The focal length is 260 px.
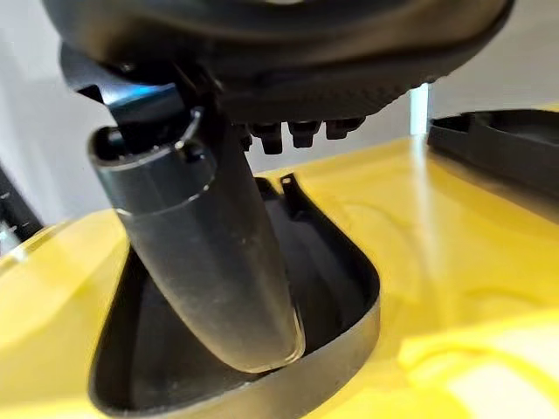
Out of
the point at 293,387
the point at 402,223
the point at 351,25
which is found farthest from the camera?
the point at 402,223

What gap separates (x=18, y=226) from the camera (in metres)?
0.510

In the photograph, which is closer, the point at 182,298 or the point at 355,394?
the point at 182,298

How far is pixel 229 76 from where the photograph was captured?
0.054 metres

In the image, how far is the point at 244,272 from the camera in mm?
66

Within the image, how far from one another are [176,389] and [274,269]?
124mm

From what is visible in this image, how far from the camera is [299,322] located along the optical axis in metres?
0.090

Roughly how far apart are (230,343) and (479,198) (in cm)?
26.9

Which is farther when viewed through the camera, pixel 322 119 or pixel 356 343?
pixel 356 343

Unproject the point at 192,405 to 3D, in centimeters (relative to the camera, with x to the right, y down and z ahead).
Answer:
(-3.5, 7.7, 10.7)

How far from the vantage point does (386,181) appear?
12.96 inches

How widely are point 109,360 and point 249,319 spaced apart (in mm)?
140

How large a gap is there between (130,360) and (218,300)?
147 millimetres

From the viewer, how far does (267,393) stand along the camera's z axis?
106 millimetres

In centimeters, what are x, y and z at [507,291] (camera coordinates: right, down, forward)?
(13.5, 4.5, 15.4)

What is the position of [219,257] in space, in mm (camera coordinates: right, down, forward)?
(-14, 10, 61)

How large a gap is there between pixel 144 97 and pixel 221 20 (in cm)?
2.1

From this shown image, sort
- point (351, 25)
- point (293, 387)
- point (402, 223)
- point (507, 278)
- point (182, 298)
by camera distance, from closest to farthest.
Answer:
1. point (351, 25)
2. point (182, 298)
3. point (293, 387)
4. point (507, 278)
5. point (402, 223)

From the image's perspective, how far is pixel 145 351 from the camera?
6.83 inches

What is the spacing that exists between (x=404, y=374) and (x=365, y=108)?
12.8 centimetres

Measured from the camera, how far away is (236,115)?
67 mm

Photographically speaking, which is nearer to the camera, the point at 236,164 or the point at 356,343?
the point at 236,164

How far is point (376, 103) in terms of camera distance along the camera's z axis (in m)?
0.067
